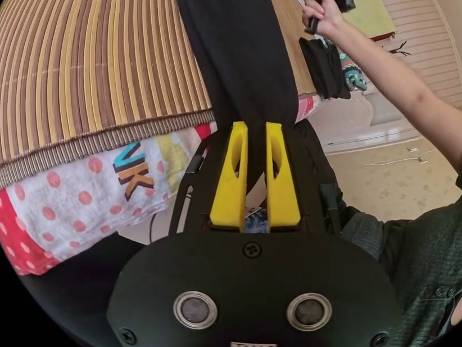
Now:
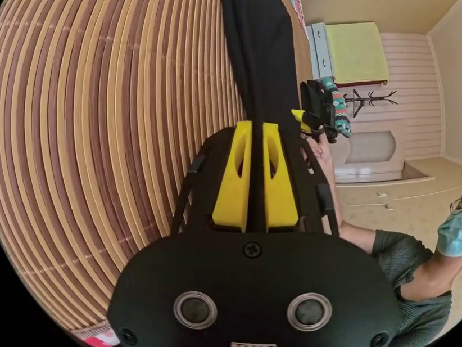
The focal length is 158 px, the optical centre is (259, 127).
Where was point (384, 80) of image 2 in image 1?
[391, 32]
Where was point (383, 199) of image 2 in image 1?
[414, 154]
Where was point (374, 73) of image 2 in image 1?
[379, 27]
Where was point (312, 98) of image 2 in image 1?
[314, 55]
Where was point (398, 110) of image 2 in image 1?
[412, 61]
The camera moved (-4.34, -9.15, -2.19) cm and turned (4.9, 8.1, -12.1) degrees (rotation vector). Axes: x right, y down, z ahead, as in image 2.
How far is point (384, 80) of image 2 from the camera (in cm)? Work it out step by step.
Match in image 1: (391, 32)
Lens distortion: too large to triangulate
Depth ≈ 190.4 cm
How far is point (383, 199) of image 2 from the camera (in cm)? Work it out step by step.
Match in image 1: (414, 154)
Lens distortion: too large to triangulate
Depth ≈ 118.7 cm
